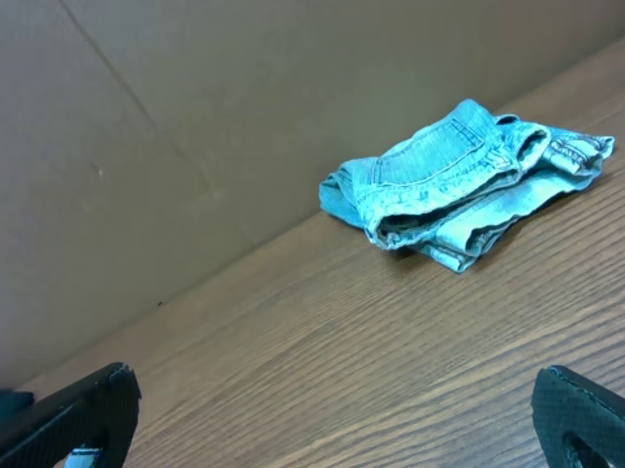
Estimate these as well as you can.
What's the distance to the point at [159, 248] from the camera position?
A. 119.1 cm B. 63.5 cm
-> B. 63.5 cm
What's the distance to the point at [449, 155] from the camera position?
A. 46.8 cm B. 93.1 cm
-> A. 46.8 cm
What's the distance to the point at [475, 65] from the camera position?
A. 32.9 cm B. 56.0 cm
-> B. 56.0 cm
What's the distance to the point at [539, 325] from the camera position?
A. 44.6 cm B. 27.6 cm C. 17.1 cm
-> B. 27.6 cm
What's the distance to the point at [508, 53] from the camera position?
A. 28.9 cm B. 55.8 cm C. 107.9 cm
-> B. 55.8 cm
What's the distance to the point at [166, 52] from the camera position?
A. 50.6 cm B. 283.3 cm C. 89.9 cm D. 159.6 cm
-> A. 50.6 cm
